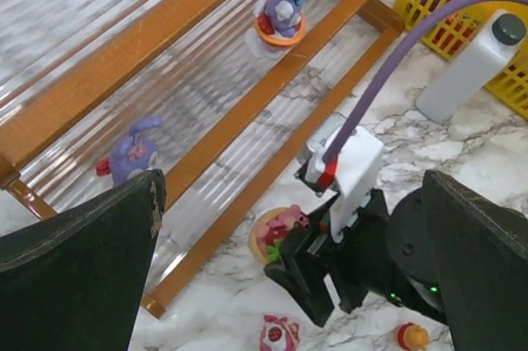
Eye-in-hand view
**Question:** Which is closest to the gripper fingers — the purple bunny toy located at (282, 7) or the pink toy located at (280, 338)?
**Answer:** The purple bunny toy, it's closer.

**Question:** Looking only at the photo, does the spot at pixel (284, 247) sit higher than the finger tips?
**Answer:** No.

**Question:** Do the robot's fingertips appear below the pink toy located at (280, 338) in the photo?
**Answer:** No.

